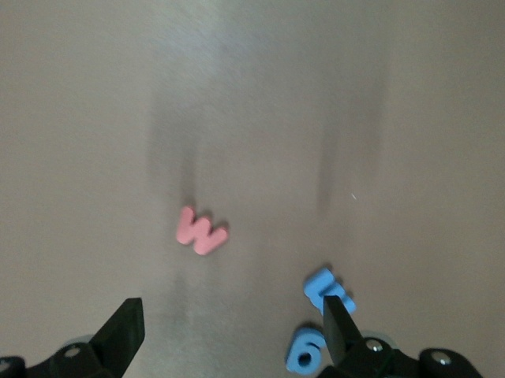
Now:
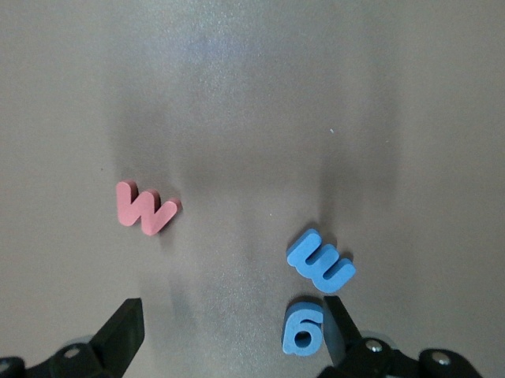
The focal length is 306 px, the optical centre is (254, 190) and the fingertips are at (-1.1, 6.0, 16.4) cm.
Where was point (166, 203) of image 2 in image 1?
[219, 230]
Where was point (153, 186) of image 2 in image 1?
[209, 215]
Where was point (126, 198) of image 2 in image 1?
[187, 221]
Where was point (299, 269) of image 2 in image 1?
[312, 299]
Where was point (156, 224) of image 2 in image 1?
[207, 246]
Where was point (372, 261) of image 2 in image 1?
[369, 302]
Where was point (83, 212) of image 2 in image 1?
[145, 226]
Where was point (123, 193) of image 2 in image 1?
[185, 216]
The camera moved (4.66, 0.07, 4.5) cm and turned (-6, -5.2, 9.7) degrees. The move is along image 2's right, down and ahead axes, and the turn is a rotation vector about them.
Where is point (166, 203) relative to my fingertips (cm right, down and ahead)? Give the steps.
Match in image 1: (219, 230)
Lens distortion: small
With the camera's turn undone = (219, 230) rotated by (6, 5.2, -9.7) degrees = (251, 201)
Shift in x = 251 − 166 = 85 px
Pixels from centre = 251 − 254 = -3 px
Depth = (focal length × move right − pixels from centre × move ahead) / shift = (306 × 4.66 − (-3) × 4.5) / 85 = (1425.96 − (-13.5)) / 85 = 1439.46 / 85 = 16.9 cm
Right of the camera = (x − centre x) × depth / focal length = (166 − 254) × 16.9 / 306 = -4.9 cm
Down from the camera = (y − centre y) × depth / focal length = (203 − 190) × 16.9 / 306 = 0.7 cm
Offset = (right, down, depth) − fingertips = (-4.9, 0.7, 16.9) − (-1.1, 6.0, 16.4) = (-3.8, -5.3, 0.5) cm
If I closed now, would that point be between the fingertips? no
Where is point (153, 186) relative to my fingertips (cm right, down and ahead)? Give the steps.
Match in image 1: (209, 215)
Lens distortion: small
With the camera's turn undone = (209, 215) rotated by (6, 5.2, -9.7) degrees = (239, 188)
Shift in x = 239 − 153 = 86 px
Pixels from centre = 239 − 254 = -15 px
Depth = (focal length × move right − pixels from centre × move ahead) / shift = (306 × 4.66 − (-15) × 4.5) / 86 = (1425.96 − (-67.5)) / 86 = 1493.46 / 86 = 17.4 cm
Right of the camera = (x − centre x) × depth / focal length = (153 − 254) × 17.4 / 306 = -5.7 cm
Down from the camera = (y − centre y) × depth / focal length = (186 − 190) × 17.4 / 306 = -0.2 cm
Offset = (right, down, depth) − fingertips = (-5.7, -0.2, 17.4) − (-1.1, 6.0, 16.4) = (-4.6, -6.2, 1.0) cm
If I closed now, would that point be between the fingertips? no
